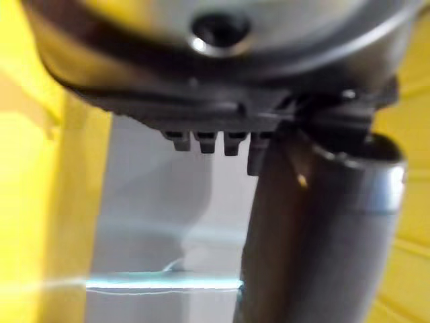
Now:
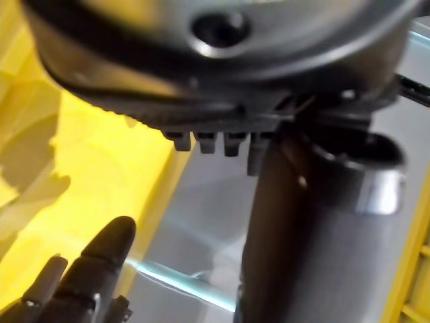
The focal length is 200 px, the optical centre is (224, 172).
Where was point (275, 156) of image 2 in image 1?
on the gripper
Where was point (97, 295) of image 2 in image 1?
out of view
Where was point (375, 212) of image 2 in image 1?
moved
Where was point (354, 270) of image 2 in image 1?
moved
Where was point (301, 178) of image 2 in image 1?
on the gripper
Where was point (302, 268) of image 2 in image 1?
on the gripper
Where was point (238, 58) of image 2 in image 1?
moved
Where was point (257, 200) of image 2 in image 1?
on the gripper
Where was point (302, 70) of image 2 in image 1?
on the gripper
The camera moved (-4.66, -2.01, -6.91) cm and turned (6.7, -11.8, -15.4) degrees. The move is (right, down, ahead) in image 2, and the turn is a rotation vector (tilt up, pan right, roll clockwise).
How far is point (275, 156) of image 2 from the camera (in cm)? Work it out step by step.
Same point in image 1: it moves with the camera, so can't triangulate
Estimated depth ≈ 5.4 cm
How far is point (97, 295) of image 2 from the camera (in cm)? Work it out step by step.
Same point in image 1: out of view, so can't triangulate
Estimated depth ≈ 8.9 cm
